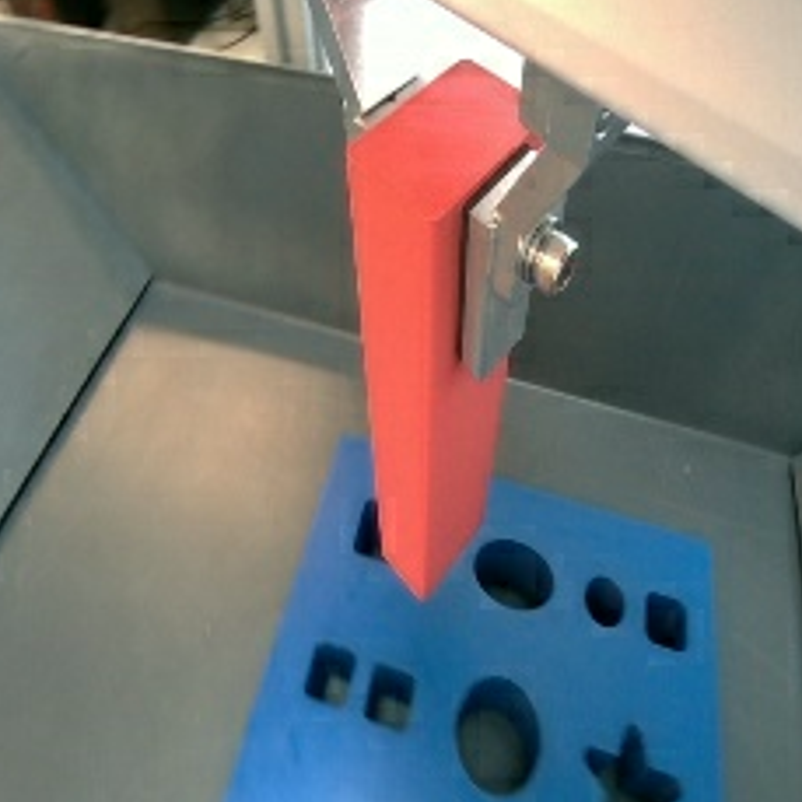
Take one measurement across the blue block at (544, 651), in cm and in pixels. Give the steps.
Physical size ~ 23.3 cm
Opposite edges: (274, 651), (712, 651)
Apparent size = 712 - 274 = 438 px
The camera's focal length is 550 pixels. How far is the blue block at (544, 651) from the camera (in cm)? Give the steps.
Depth = focal length * physical size / apparent size = 550 * 23.3 / 438 = 29.3 cm
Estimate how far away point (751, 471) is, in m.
0.398
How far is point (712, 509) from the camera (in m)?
0.384
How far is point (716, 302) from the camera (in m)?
0.367
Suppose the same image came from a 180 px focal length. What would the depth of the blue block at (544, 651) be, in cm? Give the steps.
Depth = focal length * physical size / apparent size = 180 * 23.3 / 438 = 9.6 cm
